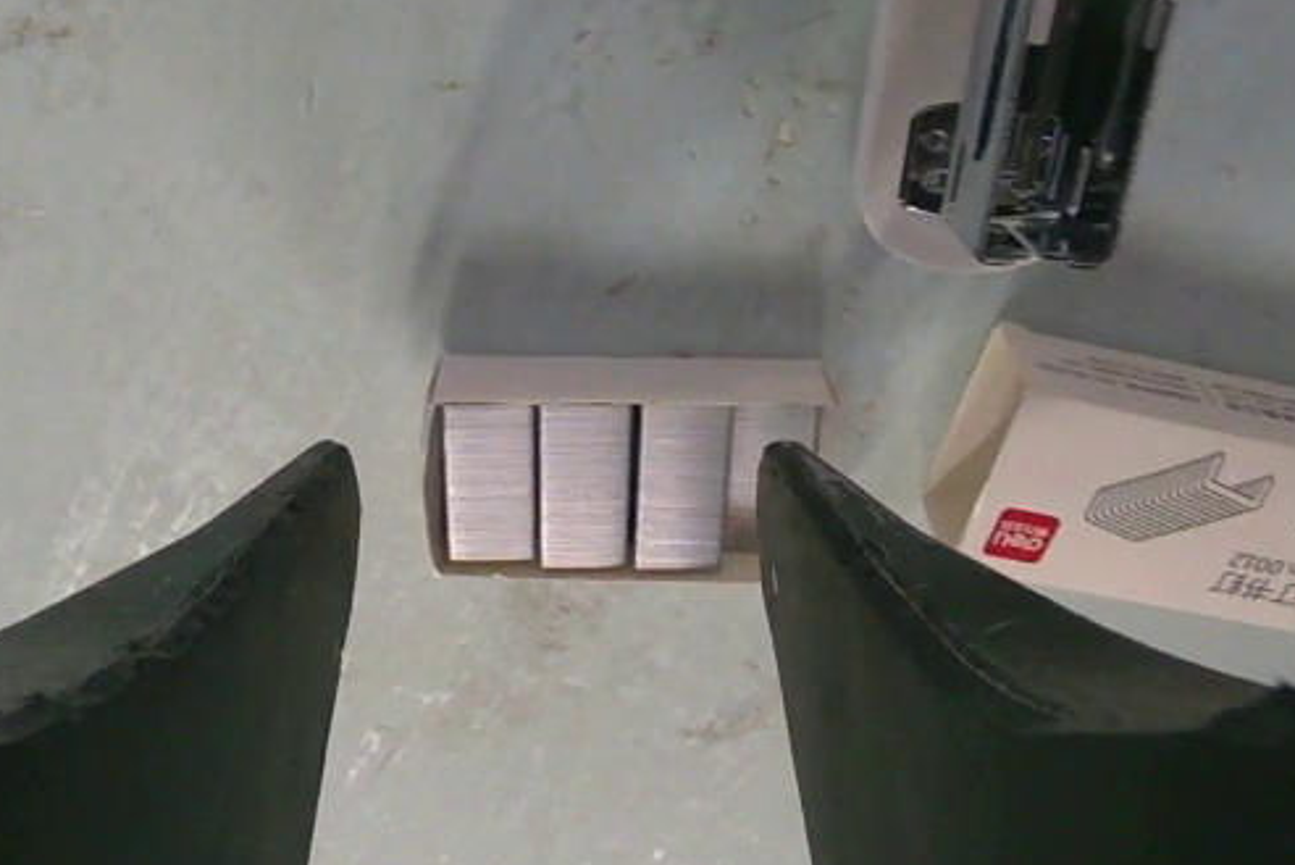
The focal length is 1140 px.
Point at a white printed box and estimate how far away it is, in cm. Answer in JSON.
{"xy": [1164, 485], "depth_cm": 14.9}
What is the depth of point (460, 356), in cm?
16.1
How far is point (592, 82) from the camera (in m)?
0.144
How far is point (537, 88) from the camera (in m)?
0.145
